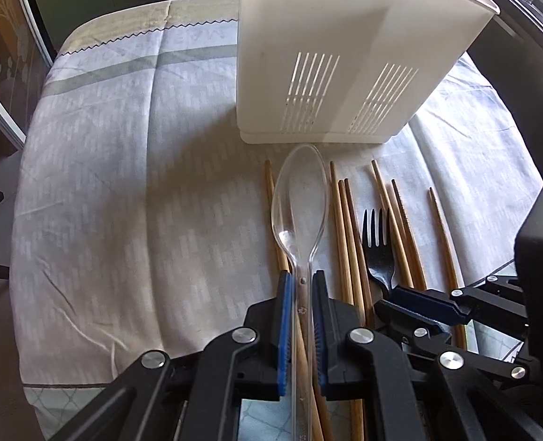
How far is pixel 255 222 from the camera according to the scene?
0.670 ft

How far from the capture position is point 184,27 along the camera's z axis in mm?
271

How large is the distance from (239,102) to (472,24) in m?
0.153

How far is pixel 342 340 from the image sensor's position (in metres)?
0.076

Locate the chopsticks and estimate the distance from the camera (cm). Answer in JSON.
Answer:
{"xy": [349, 230], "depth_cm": 20.8}

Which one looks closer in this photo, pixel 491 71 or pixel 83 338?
pixel 83 338

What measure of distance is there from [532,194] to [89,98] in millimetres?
515

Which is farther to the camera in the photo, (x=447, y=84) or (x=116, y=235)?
(x=447, y=84)

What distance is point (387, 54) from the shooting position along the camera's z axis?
136mm

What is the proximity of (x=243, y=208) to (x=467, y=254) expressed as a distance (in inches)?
7.69

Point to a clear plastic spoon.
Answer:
(300, 193)

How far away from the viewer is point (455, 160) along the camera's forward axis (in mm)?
248

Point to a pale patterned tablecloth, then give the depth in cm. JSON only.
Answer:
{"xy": [124, 193], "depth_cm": 20.0}

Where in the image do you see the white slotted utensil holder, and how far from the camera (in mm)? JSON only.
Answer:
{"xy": [339, 43], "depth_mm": 129}

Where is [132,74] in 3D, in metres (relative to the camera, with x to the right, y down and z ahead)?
(-0.143, -0.144, 0.241)

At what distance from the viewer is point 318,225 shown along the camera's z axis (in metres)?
0.140

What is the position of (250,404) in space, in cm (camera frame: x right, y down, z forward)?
(-1.6, 12.0, 16.1)

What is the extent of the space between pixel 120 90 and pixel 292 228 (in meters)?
0.224

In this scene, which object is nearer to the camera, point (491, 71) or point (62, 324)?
point (62, 324)

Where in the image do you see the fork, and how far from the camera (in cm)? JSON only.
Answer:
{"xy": [379, 240], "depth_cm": 20.9}

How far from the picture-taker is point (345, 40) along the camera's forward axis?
127 mm

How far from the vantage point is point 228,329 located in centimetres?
17.8

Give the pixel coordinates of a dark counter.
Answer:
(537, 56)
